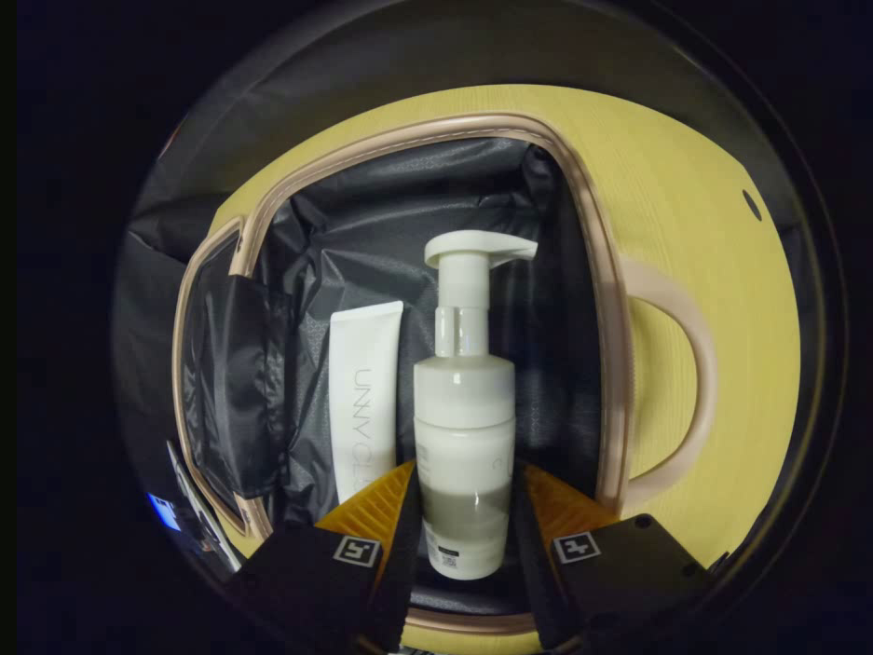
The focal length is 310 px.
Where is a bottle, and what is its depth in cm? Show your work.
Pixel: (466, 375)
Endpoints: (415, 399), (514, 409)
Span in pixels = √((514 - 415)² + (409 - 399)²) = 100 px
Actual span ≈ 3.7 cm
Distance = focal length × actual span / span in pixels = 310 × 3.7 / 100 = 11.5 cm
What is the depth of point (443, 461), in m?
0.11
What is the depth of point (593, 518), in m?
0.09
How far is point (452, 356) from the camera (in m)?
0.11
